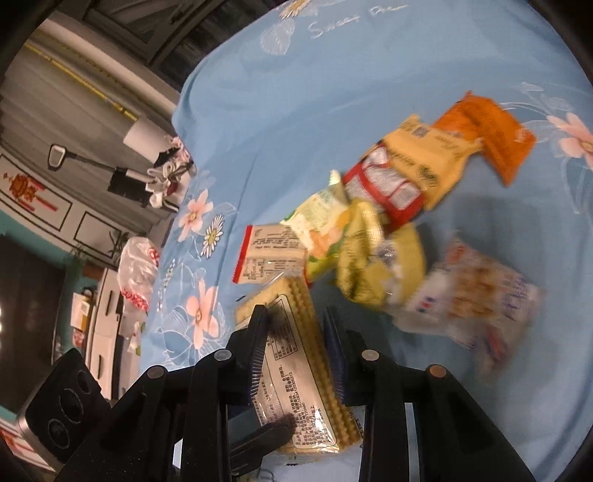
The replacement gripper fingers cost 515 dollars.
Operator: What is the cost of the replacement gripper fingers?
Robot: 515 dollars
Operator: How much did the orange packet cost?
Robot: The photo can't tell us what it cost.
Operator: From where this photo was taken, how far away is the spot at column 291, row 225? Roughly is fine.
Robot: 21 cm
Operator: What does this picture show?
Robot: A black robotic gripper is at a packet of biscuits or crackers, with several colourful snack packets lying nearby on a blue floral cloth.
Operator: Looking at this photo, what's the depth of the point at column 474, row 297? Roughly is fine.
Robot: 9 cm
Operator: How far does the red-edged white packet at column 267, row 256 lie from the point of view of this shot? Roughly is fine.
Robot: 23 cm
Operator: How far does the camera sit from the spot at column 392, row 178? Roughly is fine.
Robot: 16 cm
